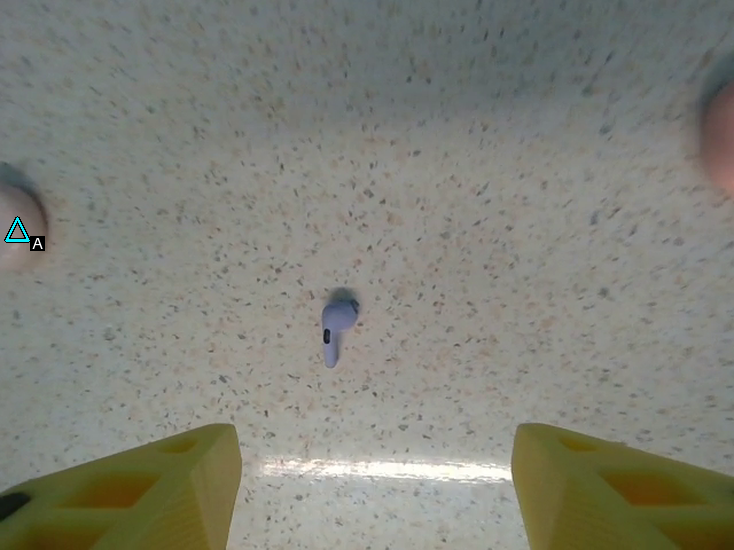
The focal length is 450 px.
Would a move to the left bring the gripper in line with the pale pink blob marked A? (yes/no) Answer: Yes
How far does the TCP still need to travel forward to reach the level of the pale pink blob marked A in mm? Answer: Approx. 152mm
